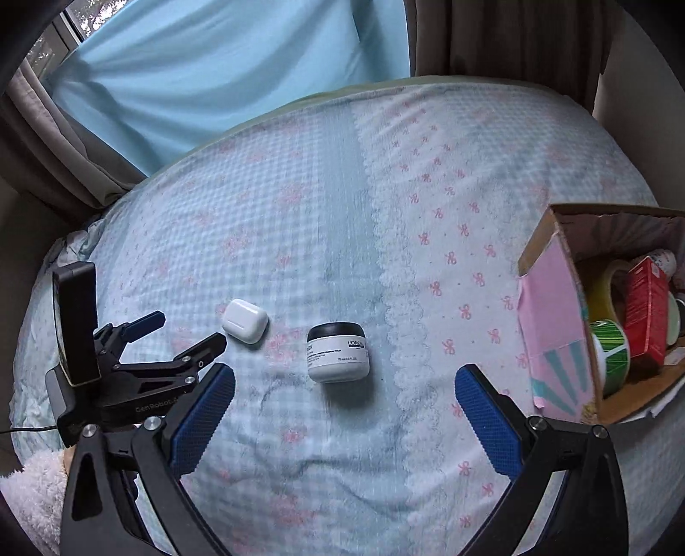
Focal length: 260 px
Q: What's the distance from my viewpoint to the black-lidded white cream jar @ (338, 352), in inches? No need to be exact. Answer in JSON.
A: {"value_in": 8}
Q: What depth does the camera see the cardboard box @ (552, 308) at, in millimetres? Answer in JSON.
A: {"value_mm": 161}
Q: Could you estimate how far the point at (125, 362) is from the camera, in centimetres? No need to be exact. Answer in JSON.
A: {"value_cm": 33}
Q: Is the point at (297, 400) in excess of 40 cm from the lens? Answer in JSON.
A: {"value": false}
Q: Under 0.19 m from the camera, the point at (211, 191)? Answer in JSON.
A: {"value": false}
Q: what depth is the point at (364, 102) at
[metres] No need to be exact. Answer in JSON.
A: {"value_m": 0.41}
